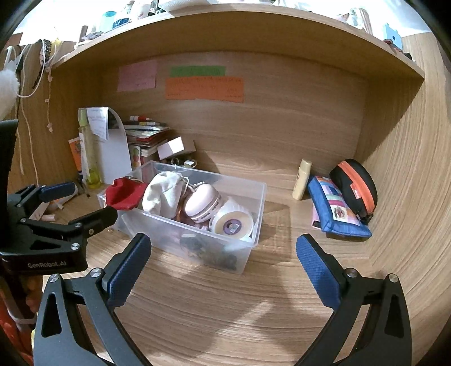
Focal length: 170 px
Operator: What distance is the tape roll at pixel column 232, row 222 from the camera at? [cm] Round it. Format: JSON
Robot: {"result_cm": 26}
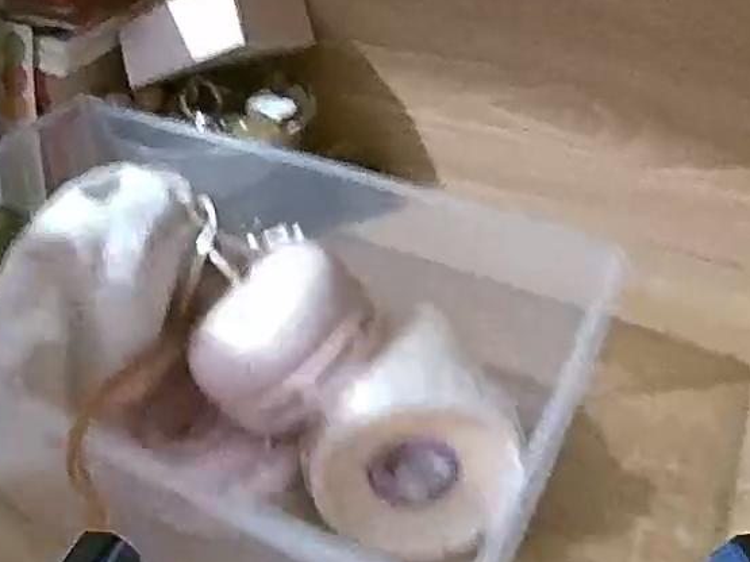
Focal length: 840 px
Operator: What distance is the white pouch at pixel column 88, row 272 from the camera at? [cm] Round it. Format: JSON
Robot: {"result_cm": 23}
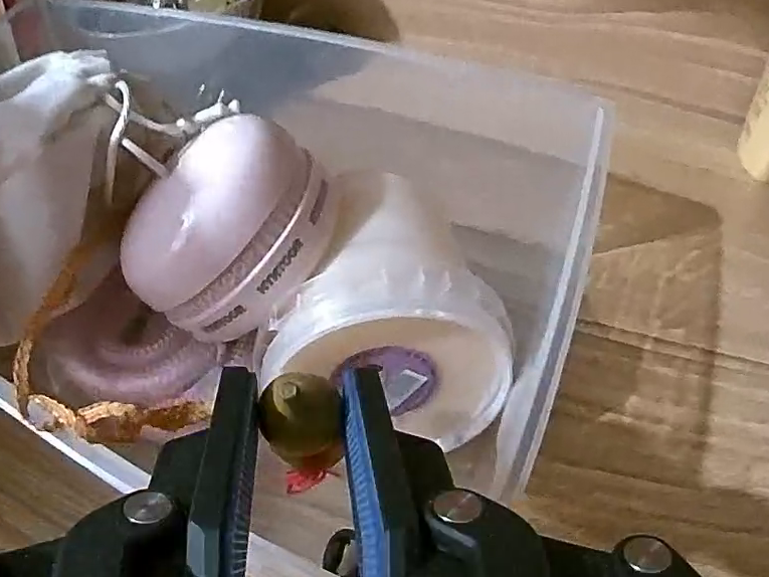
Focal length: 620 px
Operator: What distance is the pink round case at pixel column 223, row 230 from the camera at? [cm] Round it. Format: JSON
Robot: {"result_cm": 15}
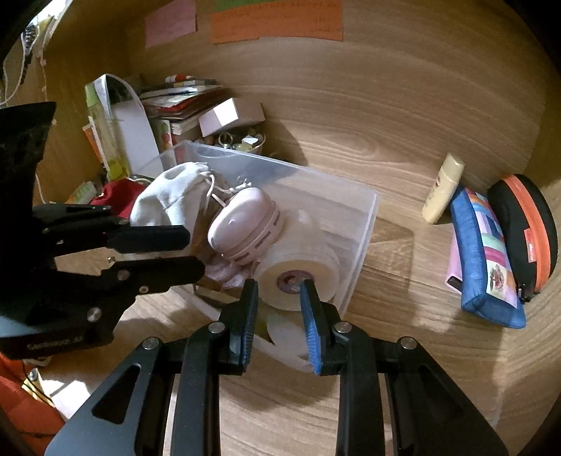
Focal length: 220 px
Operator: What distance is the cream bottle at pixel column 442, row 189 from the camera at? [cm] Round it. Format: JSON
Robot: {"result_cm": 21}
